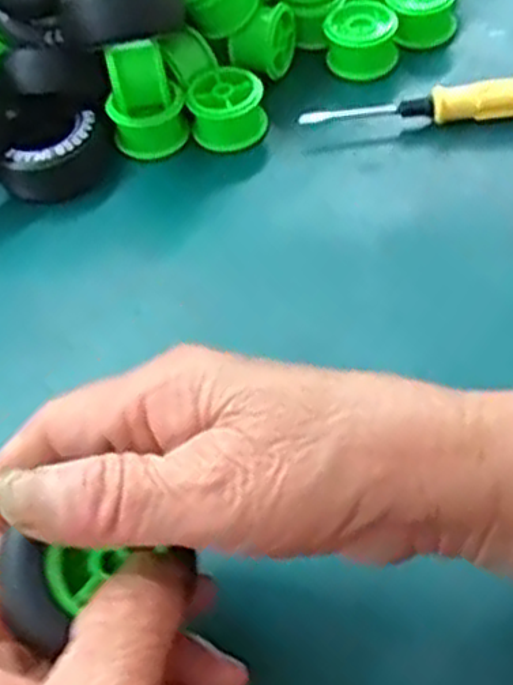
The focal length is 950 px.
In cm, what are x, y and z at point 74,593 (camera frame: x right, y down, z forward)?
(-4.5, 6.2, 23.8)

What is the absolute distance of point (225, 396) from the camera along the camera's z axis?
228 millimetres

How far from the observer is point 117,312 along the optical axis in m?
0.377

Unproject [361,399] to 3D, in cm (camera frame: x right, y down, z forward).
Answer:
(2.5, 1.4, 22.3)

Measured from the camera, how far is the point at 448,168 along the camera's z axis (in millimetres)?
405

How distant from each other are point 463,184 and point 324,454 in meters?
0.217

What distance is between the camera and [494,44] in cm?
45.7

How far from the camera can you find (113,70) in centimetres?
40.2

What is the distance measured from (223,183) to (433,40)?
0.127 meters

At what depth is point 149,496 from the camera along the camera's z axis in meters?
0.220

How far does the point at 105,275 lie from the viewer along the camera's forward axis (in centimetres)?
39.0

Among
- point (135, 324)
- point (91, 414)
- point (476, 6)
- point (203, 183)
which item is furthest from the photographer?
point (476, 6)

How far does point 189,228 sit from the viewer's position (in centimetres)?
40.6

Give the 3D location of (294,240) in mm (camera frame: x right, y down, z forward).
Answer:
(16, -42, 393)

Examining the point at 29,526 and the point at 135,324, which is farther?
the point at 135,324

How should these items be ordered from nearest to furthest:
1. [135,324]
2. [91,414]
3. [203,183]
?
[91,414] → [135,324] → [203,183]

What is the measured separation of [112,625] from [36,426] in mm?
59

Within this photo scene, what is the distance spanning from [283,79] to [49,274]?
149 millimetres

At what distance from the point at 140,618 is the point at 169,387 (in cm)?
5.5

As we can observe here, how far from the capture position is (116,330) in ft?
1.222

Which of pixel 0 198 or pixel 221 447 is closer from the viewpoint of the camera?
pixel 221 447

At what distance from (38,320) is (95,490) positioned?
0.558 ft
